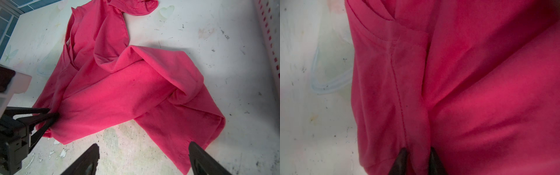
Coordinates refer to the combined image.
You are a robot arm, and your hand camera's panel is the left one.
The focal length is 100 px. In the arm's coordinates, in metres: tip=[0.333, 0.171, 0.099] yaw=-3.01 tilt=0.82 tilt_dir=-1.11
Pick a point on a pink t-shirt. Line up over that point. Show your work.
Pink t-shirt: pixel (121, 90)
Where the gripper would land: (156, 136)
Offset right in the picture: about -0.058 m
Offset up in the picture: about 0.074 m
Picture right, in the arm's axes = (cos(yaw), sin(yaw)) = (cos(-3.01), sin(-3.01)) = (-0.991, -0.131)
Picture up, in the arm's axes = (-sin(yaw), cos(yaw)) = (0.131, -0.991)
Move = offset right * picture right + offset up * picture up = -0.058 * (-0.991, -0.131) + 0.074 * (0.131, -0.991) = (0.067, -0.066) m
New position = tip + move = (0.333, 0.171) + (0.067, -0.066) = (0.400, 0.105) m
Length of the move = sqrt(0.067^2 + (-0.066)^2) = 0.094 m
Lined up already (within 0.02 m)? 0.094 >= 0.02, so no
